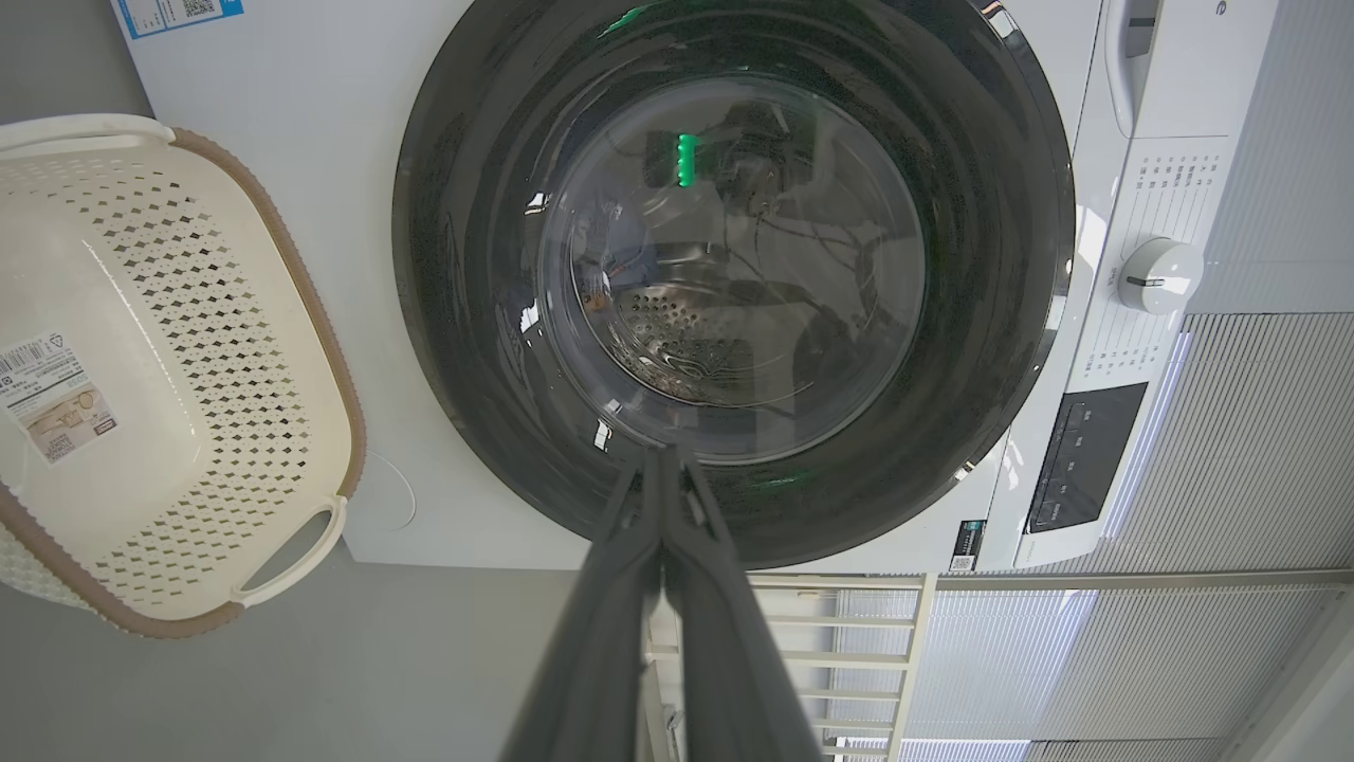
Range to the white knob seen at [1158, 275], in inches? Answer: Roughly 12.6 inches.
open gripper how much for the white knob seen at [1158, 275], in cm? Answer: It measures about 4.7 centimeters.
